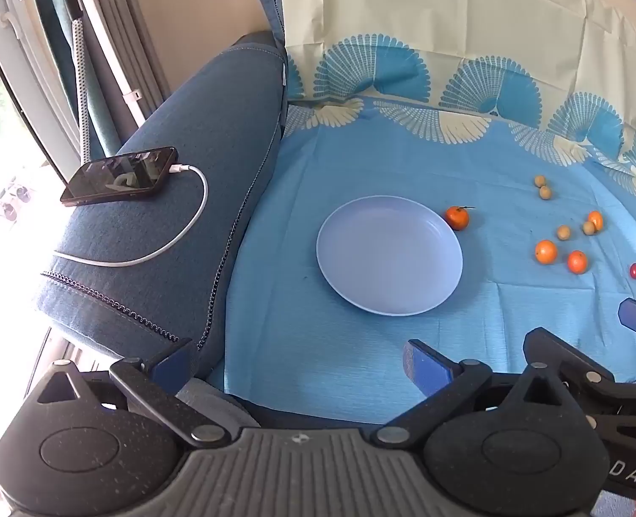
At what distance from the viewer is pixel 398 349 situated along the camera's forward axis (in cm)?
34.8

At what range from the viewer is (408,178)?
0.515 metres

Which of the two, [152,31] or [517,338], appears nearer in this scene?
[517,338]

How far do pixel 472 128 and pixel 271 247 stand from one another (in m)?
0.508

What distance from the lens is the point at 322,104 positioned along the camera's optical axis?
645 mm

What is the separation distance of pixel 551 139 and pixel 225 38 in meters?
0.914

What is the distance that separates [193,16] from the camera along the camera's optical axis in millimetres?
670

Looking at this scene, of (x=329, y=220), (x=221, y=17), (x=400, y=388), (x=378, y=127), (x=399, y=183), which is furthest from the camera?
(x=221, y=17)

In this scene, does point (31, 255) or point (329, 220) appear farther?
point (31, 255)

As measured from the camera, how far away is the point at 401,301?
37.8cm

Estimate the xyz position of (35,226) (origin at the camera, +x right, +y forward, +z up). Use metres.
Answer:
(-0.968, 0.753, 0.119)

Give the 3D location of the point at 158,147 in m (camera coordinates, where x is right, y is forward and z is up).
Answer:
(-0.201, 0.347, 0.143)

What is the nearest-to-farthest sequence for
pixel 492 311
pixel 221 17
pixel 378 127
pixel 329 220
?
pixel 492 311, pixel 329 220, pixel 378 127, pixel 221 17

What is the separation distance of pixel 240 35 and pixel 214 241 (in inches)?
28.65

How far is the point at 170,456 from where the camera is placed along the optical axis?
0.158ft

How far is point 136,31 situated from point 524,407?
1.099m

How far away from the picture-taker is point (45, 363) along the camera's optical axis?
672mm

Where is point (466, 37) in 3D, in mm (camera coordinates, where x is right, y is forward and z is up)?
(320, 491, 469)

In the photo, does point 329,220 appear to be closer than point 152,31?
Yes

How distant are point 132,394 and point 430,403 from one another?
0.079 meters

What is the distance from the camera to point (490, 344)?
34.0 centimetres

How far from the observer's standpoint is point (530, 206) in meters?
0.467

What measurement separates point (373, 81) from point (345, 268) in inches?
17.67
